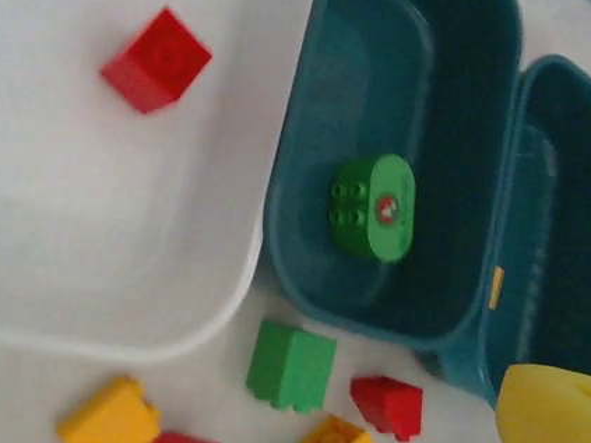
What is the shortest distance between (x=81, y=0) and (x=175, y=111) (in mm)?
71

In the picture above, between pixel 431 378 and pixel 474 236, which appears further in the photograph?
pixel 431 378

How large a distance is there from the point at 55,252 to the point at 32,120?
6.2 cm

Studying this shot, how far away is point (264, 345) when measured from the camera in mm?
311

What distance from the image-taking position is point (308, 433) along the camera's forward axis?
1.122 feet

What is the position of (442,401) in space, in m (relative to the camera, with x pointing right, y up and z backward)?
(0.104, -0.129, -0.417)

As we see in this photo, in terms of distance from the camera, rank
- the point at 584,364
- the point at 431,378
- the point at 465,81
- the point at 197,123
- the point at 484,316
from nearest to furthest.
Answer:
the point at 197,123 → the point at 484,316 → the point at 465,81 → the point at 431,378 → the point at 584,364

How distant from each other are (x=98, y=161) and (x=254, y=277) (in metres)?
0.112

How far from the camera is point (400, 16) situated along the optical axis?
0.384 meters

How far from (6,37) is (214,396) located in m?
0.211

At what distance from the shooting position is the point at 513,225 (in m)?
0.466

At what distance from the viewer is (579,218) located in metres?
0.475

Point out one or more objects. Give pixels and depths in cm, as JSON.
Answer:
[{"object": "white tub", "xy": [69, 336], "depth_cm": 19.7}]

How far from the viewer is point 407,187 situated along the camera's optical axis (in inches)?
13.51

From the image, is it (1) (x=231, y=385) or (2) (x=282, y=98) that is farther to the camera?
(1) (x=231, y=385)

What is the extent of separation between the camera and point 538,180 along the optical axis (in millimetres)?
487

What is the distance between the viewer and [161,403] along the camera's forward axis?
0.929ft

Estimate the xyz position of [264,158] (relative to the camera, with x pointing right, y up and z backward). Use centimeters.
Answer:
(-1.4, 2.9, -24.8)
